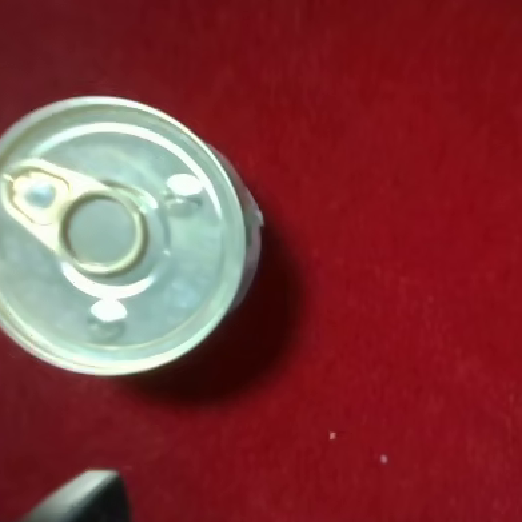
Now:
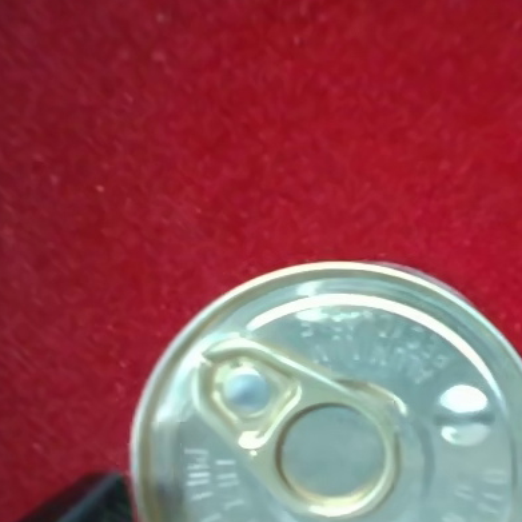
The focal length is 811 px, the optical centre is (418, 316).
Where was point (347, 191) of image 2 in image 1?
[115, 72]
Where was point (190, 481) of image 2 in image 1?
[9, 260]
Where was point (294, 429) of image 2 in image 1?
[73, 216]
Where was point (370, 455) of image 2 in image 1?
[127, 230]
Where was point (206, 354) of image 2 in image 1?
[7, 172]
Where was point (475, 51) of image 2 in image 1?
out of view
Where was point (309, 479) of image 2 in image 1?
[88, 250]
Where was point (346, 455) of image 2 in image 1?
[111, 231]
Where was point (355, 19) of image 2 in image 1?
out of view
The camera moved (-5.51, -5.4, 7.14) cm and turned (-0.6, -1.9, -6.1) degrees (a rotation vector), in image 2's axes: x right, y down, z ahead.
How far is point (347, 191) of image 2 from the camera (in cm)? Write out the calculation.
Same point in image 1: (115, 72)
Lens distortion: small
Corrected for the turn = (115, 72) rotated by (0.6, 1.9, 6.1) degrees = (172, 36)
Shift in x = 172 - 347 = -175 px
Pixels from centre = 172 - 418 = -246 px
Depth = (focal length * move right - pixels from centre * move ahead) / shift = (811 * (-5.51) - (-246) * 7.14) / (-175) = (-4468.61 - (-1756.44)) / (-175) = -2712.17 / (-175) = 15.5 cm
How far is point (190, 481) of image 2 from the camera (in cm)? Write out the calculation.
Same point in image 1: (9, 260)
Lens distortion: too large to triangulate
Estimated depth ≈ 13.7 cm
